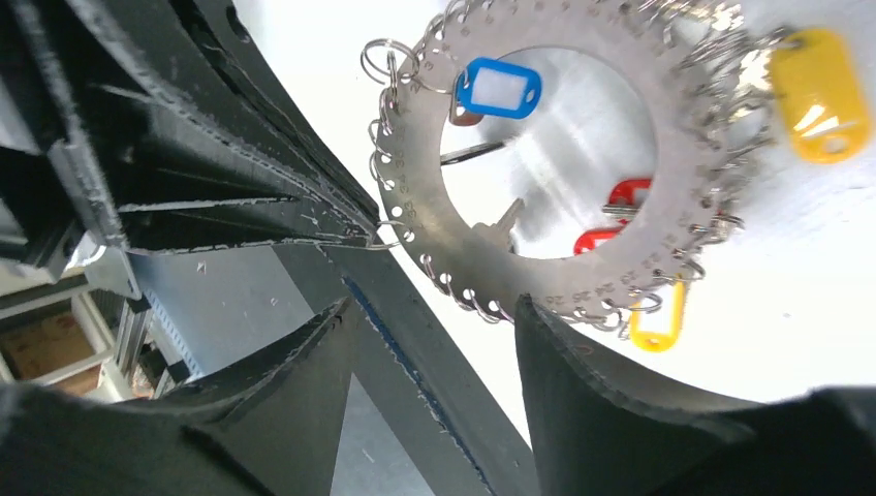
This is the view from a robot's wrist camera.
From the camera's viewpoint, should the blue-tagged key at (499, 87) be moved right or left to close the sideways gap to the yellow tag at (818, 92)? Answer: right
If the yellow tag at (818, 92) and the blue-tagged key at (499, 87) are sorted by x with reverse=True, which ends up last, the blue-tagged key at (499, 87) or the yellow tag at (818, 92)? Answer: the blue-tagged key
